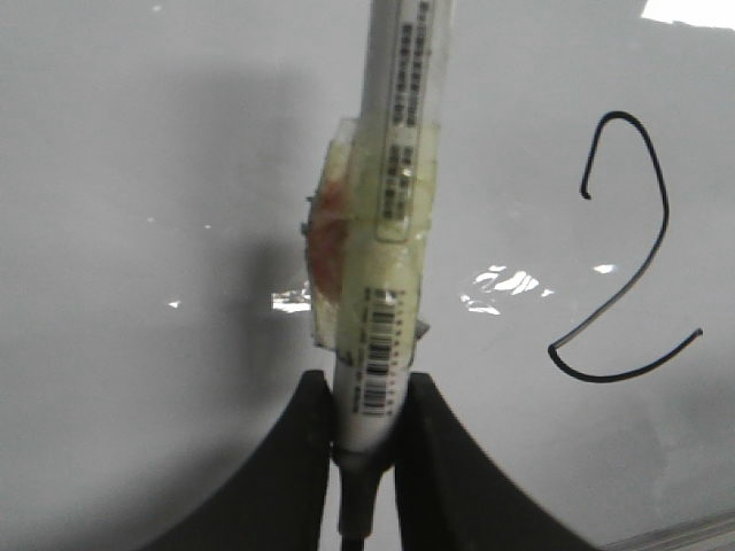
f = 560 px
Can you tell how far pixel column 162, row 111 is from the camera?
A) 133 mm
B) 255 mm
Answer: A
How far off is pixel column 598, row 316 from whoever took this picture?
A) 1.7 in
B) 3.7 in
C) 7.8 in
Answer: C
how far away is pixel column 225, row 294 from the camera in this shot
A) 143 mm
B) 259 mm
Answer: A
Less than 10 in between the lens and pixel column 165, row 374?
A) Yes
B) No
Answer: A
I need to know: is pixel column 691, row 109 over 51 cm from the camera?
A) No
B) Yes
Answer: A
